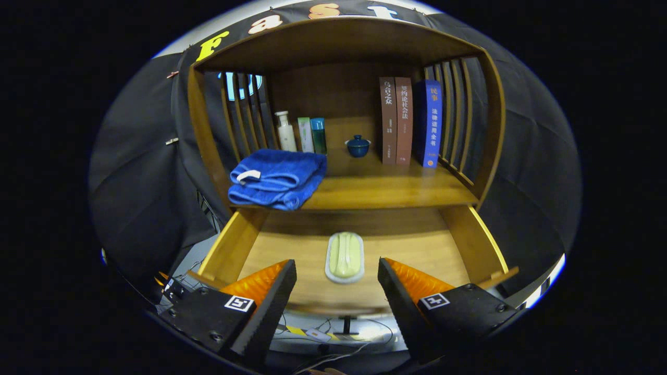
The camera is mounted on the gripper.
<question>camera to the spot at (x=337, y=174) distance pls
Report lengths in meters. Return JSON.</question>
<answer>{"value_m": 0.413}</answer>
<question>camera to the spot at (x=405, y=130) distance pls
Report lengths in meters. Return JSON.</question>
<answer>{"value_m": 0.365}</answer>
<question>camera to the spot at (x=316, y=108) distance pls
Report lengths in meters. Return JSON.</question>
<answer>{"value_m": 0.505}</answer>
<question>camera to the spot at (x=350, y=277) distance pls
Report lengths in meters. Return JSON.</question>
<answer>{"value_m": 0.281}</answer>
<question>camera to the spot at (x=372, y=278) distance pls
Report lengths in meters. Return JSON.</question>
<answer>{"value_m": 0.287}</answer>
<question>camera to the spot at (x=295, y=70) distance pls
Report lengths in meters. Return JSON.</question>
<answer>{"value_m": 0.408}</answer>
